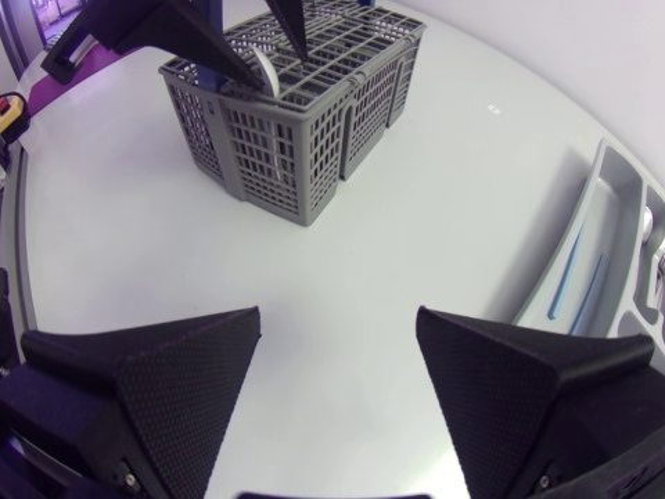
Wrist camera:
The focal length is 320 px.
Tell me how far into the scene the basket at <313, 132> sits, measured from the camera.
183 millimeters, roughly.

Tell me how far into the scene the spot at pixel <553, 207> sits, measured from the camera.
293 millimeters, roughly.

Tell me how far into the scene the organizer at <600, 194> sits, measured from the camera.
310 millimeters, roughly.

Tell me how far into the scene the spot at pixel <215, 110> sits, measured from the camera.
188 millimeters, roughly.

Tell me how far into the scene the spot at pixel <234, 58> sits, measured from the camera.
124 millimeters, roughly.

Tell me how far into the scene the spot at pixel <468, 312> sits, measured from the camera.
232 millimeters, roughly.

